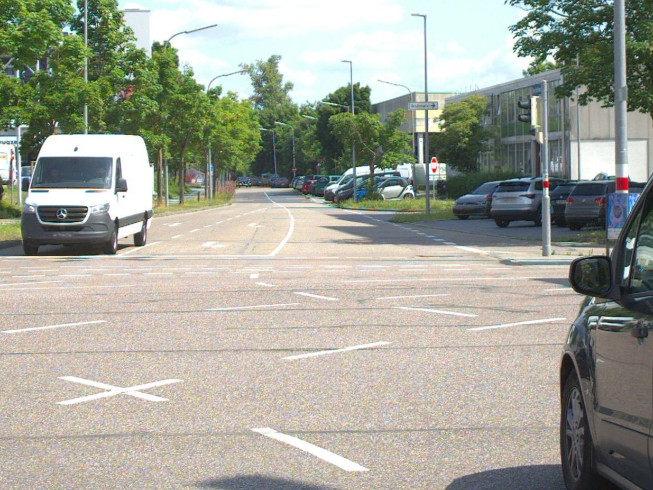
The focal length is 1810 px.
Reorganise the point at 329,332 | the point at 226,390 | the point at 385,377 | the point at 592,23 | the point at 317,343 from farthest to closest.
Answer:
the point at 592,23
the point at 329,332
the point at 317,343
the point at 385,377
the point at 226,390

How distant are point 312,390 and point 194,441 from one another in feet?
7.94

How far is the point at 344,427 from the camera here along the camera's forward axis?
10841 millimetres

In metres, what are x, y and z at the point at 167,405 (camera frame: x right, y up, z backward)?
(-1.04, -1.04, -11.86)

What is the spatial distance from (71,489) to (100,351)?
6370mm

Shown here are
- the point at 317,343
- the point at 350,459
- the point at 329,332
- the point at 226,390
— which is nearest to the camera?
the point at 350,459

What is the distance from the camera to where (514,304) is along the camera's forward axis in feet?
65.0

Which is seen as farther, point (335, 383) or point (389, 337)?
point (389, 337)

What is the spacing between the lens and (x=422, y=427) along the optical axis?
10.9m

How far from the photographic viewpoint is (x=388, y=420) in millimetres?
11129

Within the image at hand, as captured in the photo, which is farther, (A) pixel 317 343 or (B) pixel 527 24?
(B) pixel 527 24

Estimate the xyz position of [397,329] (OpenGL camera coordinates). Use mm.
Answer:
(674, -795, -17093)

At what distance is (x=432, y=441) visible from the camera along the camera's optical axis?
10303 millimetres

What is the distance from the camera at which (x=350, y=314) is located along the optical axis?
1845cm

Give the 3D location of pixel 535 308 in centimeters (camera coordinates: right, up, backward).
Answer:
(219, -66, -1898)

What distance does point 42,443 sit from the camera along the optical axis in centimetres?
1031

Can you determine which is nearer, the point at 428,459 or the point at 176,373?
the point at 428,459

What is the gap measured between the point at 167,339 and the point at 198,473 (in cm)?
682

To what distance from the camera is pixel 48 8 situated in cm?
4492

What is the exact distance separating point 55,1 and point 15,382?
32.2 meters

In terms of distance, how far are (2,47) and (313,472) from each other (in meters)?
34.0

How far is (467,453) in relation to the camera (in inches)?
392

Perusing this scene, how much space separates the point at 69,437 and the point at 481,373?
4.18 meters
